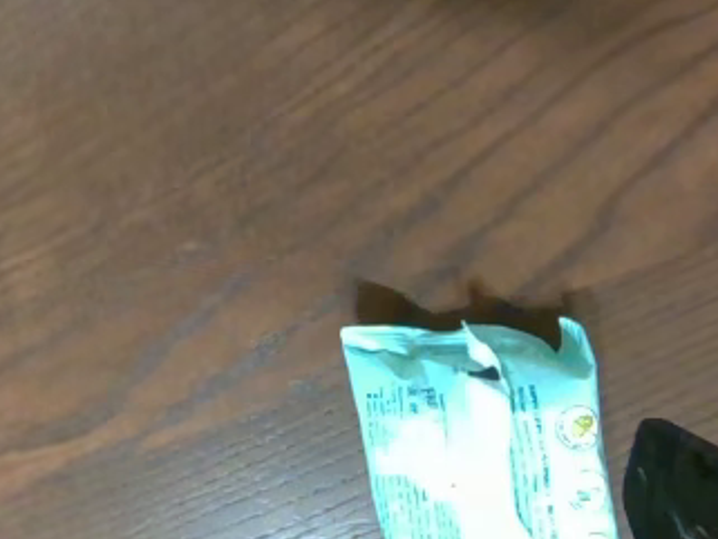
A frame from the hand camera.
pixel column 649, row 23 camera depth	246 mm
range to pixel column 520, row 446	228 mm
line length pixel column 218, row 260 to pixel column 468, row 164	95 mm
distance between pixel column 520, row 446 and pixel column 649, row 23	141 mm
